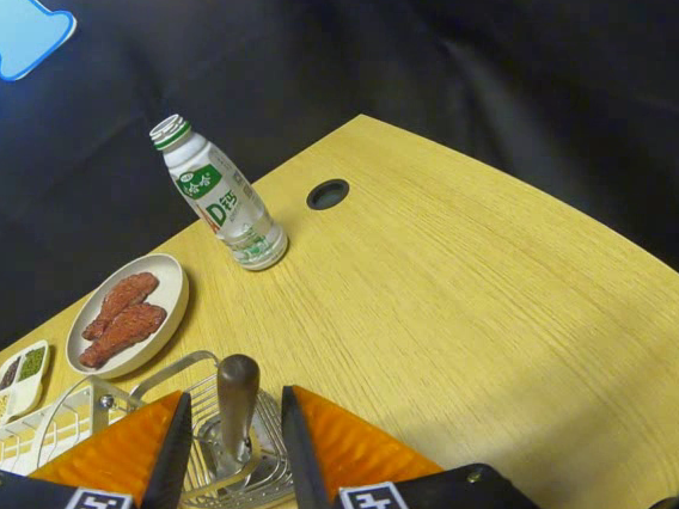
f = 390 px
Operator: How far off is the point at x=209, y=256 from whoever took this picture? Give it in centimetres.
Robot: ~47.2cm
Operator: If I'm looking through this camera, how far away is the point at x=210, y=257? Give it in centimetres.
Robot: ~46.7cm
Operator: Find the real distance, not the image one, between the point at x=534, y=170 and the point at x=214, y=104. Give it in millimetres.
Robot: ~568mm
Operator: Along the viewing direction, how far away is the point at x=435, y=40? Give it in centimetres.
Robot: ~57.1cm
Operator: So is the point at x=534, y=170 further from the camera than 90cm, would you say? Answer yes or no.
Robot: no
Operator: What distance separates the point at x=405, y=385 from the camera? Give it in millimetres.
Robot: ~244mm
